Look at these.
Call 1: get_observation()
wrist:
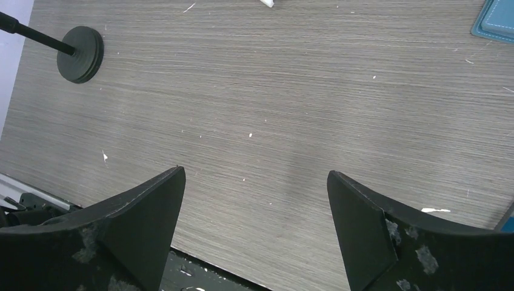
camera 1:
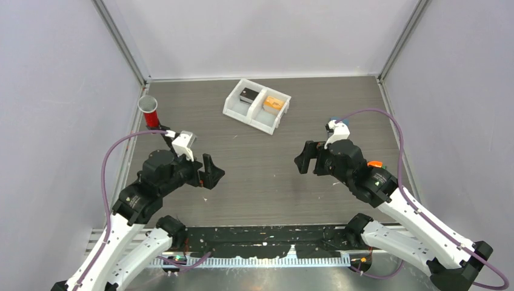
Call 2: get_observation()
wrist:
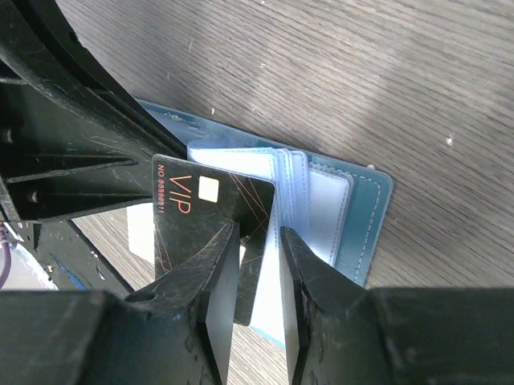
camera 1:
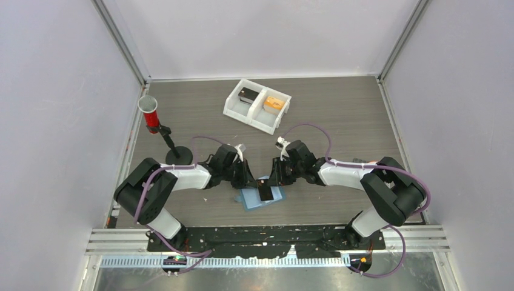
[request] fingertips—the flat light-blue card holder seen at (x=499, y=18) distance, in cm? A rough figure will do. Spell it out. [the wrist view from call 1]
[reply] thirty-one centimetres
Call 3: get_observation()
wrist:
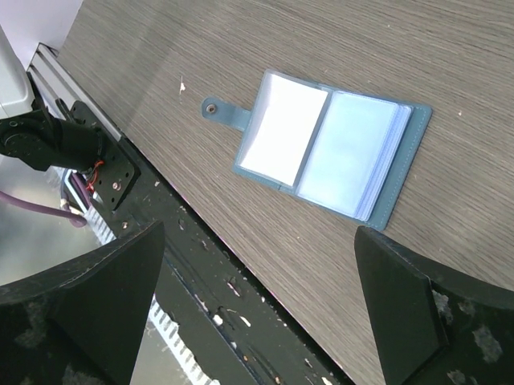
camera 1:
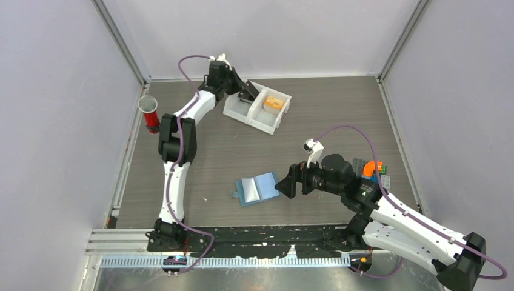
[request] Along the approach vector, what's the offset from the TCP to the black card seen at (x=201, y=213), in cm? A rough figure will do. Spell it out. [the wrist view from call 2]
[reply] one centimetre
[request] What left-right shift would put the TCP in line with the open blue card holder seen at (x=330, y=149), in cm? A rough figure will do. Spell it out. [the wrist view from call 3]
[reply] six centimetres right
